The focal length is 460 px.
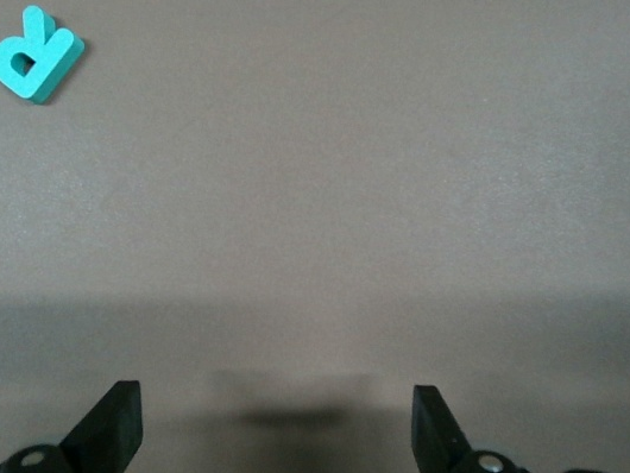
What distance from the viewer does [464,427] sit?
184mm

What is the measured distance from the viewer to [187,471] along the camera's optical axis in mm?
183

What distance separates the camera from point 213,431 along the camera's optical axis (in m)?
0.184

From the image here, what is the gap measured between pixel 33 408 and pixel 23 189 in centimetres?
9.0

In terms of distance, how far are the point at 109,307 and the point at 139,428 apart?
0.185ft

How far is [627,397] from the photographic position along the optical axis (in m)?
0.184

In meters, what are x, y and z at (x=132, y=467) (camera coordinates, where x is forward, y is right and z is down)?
(0.183, -0.074, 0.093)

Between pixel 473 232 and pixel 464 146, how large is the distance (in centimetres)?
3.5

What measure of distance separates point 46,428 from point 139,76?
0.150 metres

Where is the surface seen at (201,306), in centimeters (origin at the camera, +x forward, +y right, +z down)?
(18.6, -4.6, 2.8)

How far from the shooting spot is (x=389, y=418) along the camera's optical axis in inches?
7.25

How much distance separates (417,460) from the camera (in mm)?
144

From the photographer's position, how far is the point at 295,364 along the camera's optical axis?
185 mm

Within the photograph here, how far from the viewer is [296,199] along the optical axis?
188mm

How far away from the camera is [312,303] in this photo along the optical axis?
186 mm

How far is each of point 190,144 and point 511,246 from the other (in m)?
0.138

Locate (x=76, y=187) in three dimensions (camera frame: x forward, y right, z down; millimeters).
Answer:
(188, -99, -20)

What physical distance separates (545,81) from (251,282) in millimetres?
146
